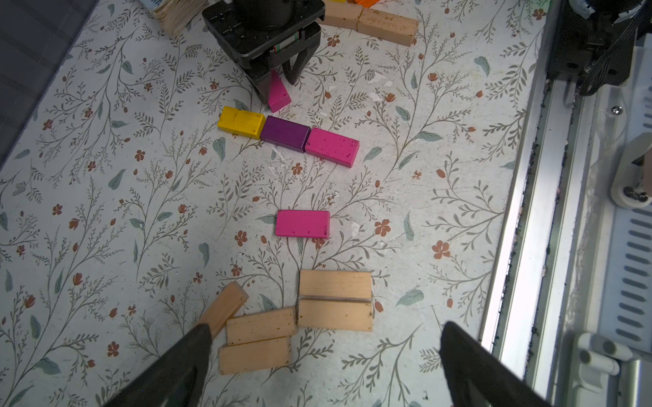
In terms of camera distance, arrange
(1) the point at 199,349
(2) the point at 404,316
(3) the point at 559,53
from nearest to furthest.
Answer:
1. (1) the point at 199,349
2. (2) the point at 404,316
3. (3) the point at 559,53

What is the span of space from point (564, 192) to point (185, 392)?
0.343 m

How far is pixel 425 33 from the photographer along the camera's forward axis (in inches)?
11.89

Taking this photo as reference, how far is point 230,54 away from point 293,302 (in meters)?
0.241

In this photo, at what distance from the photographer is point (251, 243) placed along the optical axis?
0.916 feet

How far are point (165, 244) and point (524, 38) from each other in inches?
19.76

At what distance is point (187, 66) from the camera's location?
35.1 cm

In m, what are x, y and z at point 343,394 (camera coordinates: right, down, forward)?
(0.017, 0.178, 0.232)

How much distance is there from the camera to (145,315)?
0.279 meters

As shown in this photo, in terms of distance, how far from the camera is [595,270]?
221mm

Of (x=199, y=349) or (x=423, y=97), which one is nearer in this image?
(x=199, y=349)

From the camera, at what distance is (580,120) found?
0.252 metres

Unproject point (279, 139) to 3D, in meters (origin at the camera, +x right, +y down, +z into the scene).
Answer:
(-0.058, -0.074, 0.286)

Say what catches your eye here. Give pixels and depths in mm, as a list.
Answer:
- tan blocks (335, 305): 238 mm
- loose magenta bar (302, 223): 260 mm

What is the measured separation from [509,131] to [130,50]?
1.842 ft

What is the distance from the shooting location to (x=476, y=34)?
291 millimetres

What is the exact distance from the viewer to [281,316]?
244 millimetres

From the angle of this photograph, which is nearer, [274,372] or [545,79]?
[274,372]
